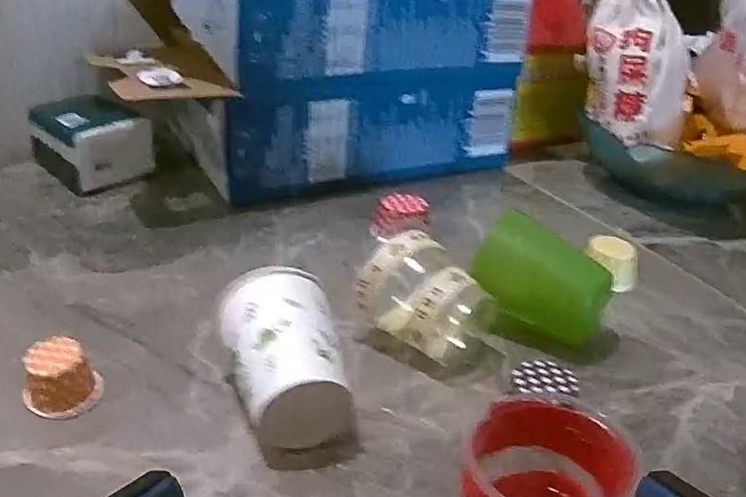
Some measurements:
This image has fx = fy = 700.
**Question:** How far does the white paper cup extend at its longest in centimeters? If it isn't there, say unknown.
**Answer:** 11.2 cm

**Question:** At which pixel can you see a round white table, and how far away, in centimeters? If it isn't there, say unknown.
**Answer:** unknown

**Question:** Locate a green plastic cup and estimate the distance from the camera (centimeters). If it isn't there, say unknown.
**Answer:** <539, 278>, 43.6 cm

